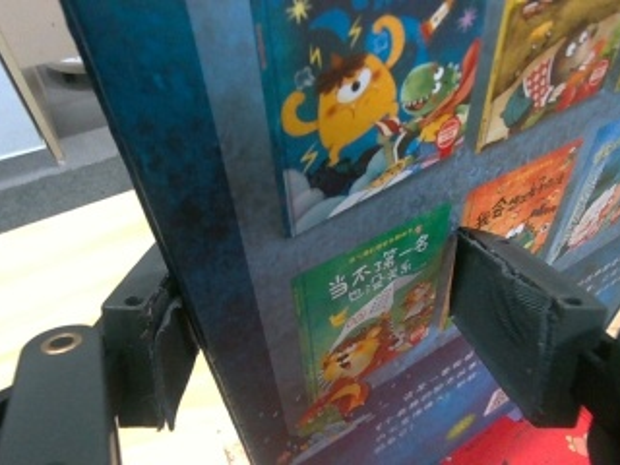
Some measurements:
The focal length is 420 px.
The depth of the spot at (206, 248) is 64 millimetres.
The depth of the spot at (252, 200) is 64 millimetres.
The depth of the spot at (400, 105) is 69 millimetres.
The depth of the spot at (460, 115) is 77 millimetres.
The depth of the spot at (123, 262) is 361 millimetres.
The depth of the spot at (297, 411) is 102 millimetres.
